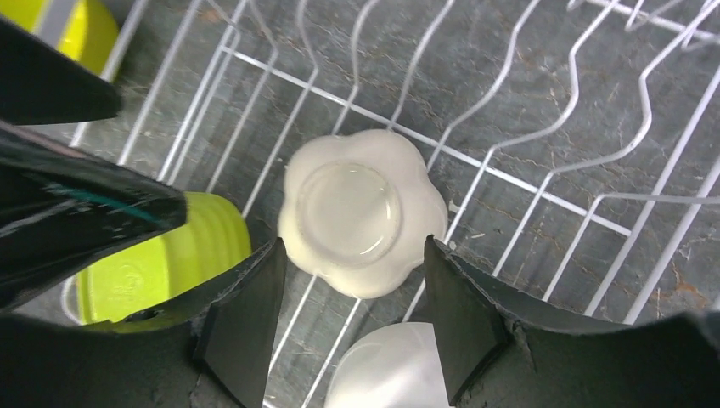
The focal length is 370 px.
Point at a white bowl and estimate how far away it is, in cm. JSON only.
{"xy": [363, 208], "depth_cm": 17.9}
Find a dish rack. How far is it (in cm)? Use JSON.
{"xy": [546, 93], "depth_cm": 22.4}
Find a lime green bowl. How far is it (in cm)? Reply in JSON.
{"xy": [156, 269], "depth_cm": 19.3}
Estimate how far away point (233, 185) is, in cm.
26.8
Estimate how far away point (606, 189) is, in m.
0.21
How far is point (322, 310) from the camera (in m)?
0.25
